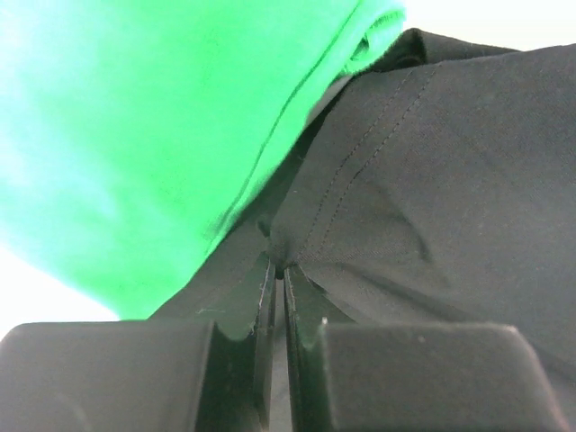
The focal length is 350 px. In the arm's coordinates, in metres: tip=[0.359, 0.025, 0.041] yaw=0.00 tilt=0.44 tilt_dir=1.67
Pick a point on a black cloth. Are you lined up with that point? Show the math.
Black cloth: pixel (378, 181)
Spot straight below the gripper: (277, 259)
Error right in the picture: about 0.041 m
Error up in the picture: about 0.033 m
Picture right, in the arm's axes = (cos(yaw), sin(yaw)) = (cos(0.00), sin(0.00)) = (1.000, 0.000)
Picture up, in the arm's axes = (-sin(yaw), cos(yaw)) = (0.000, 1.000)
Move = error right * picture right + error up * picture up = 0.041 * (1.000, 0.000) + 0.033 * (0.000, 1.000) = (0.041, 0.033) m
New position = tip + move = (0.359, 0.025) + (0.041, 0.033) = (0.400, 0.058) m
Length of the move = sqrt(0.041^2 + 0.033^2) = 0.053 m
Lined up (within 0.02 m)? 0.053 >= 0.02, so no
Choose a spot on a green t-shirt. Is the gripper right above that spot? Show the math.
Green t-shirt: pixel (135, 135)
Spot straight below the gripper: (277, 259)
Error right in the picture: about -0.053 m
Error up in the picture: about 0.052 m
Picture right, in the arm's axes = (cos(yaw), sin(yaw)) = (cos(0.00), sin(0.00)) = (1.000, 0.000)
Picture up, in the arm's axes = (-sin(yaw), cos(yaw)) = (0.000, 1.000)
Move = error right * picture right + error up * picture up = -0.053 * (1.000, 0.000) + 0.052 * (0.000, 1.000) = (-0.053, 0.052) m
New position = tip + move = (0.359, 0.025) + (-0.053, 0.052) = (0.306, 0.077) m
Length of the move = sqrt((-0.053)^2 + 0.052^2) = 0.074 m
Lined up (within 0.02 m)? 0.074 >= 0.02, so no
